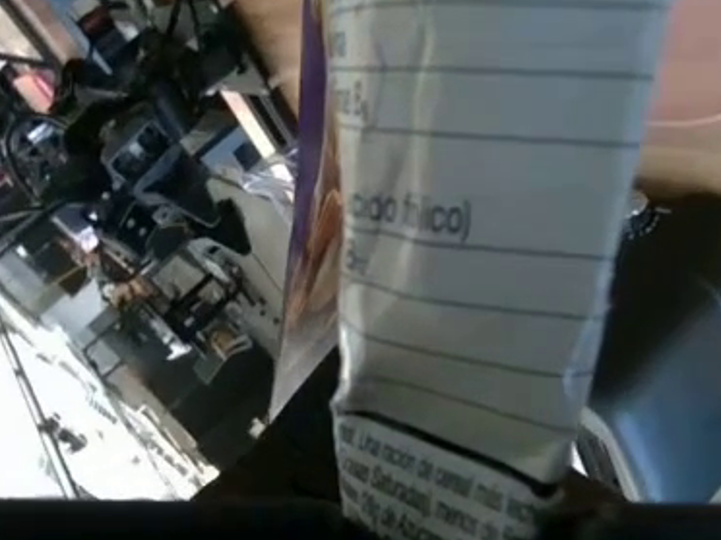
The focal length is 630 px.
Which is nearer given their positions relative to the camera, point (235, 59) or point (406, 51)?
point (406, 51)

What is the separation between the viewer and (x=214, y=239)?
630 millimetres

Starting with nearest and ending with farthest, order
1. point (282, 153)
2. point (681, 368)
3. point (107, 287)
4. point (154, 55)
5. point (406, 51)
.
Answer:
point (406, 51), point (681, 368), point (154, 55), point (282, 153), point (107, 287)

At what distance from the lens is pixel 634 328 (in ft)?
1.222

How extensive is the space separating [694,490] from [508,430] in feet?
1.490

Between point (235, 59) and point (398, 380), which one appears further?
point (235, 59)

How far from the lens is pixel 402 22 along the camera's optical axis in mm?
60

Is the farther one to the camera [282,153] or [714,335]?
[282,153]

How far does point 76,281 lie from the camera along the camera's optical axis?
4.995 meters

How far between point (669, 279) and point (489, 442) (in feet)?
1.198

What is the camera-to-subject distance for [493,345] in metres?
0.062

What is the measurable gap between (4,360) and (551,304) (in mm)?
5334

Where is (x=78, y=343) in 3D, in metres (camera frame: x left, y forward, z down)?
(2.274, 4.908, 0.594)

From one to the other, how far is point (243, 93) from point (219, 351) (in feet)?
16.509

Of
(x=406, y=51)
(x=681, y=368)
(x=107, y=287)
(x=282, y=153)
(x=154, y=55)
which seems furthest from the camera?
(x=107, y=287)

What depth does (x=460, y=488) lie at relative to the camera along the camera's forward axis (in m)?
0.062

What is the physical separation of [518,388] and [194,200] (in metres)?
0.512

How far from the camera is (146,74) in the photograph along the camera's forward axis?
2.179 feet

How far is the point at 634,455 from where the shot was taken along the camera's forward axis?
377 millimetres

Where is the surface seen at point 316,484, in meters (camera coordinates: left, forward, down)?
(0.004, 0.062, 0.021)

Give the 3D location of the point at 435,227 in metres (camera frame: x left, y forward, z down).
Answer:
(-0.007, 0.062, -0.004)

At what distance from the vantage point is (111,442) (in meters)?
4.883
